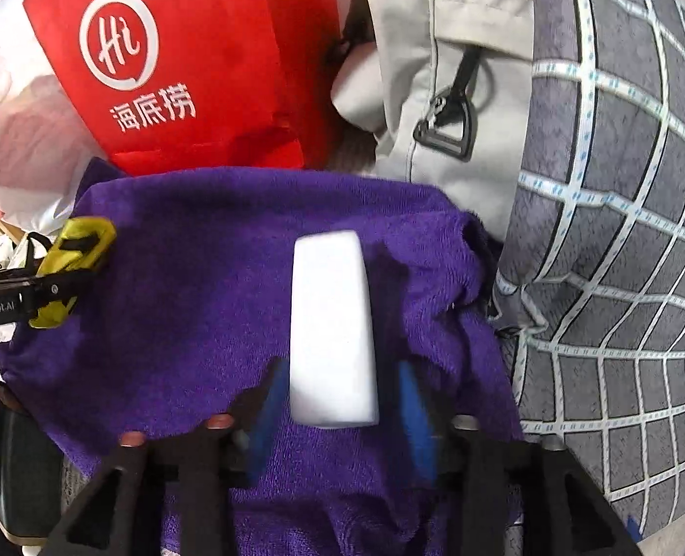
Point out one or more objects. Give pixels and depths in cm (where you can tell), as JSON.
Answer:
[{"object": "pale grey bag", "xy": [435, 77], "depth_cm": 13.1}, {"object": "white sponge block", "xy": [330, 327], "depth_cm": 10.9}, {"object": "pouch", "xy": [76, 243]}, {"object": "grey checked cushion", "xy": [632, 248]}]

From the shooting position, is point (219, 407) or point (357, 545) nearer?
point (357, 545)

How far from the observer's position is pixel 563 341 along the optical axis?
12.8cm

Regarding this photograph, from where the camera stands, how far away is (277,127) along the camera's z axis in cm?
17.1

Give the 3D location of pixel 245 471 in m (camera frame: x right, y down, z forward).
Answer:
(-0.024, 0.047, 0.060)

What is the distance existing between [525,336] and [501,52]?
134 millimetres

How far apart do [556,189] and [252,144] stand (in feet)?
0.585

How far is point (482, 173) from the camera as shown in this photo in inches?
5.55

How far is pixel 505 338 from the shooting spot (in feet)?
0.393

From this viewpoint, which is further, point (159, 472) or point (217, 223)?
point (217, 223)

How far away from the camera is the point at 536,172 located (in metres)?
0.085

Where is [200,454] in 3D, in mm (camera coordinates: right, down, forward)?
(-36, 44, 60)

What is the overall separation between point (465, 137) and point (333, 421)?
5.72 inches

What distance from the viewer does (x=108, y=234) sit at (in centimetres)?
19.1

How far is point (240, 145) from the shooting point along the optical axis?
0.185 m

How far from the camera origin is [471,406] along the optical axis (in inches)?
4.14

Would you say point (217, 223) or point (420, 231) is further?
point (217, 223)

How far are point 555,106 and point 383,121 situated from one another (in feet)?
0.396
